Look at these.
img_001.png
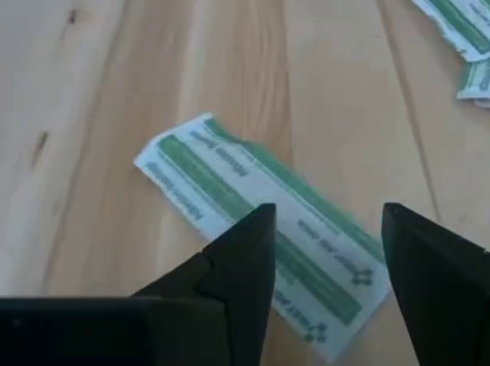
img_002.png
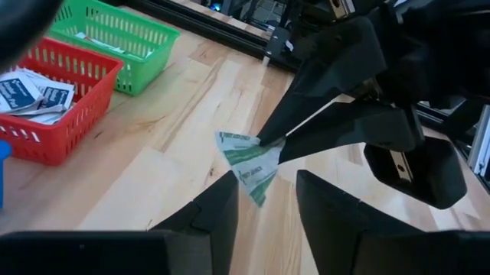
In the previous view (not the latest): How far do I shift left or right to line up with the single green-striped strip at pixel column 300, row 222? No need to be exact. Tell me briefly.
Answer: 9 mm to the left, more or less.
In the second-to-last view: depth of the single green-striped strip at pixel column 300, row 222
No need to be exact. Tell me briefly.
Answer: 122 mm from the camera.
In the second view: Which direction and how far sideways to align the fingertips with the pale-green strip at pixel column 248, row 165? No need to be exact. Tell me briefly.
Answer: 9 mm to the left, roughly.
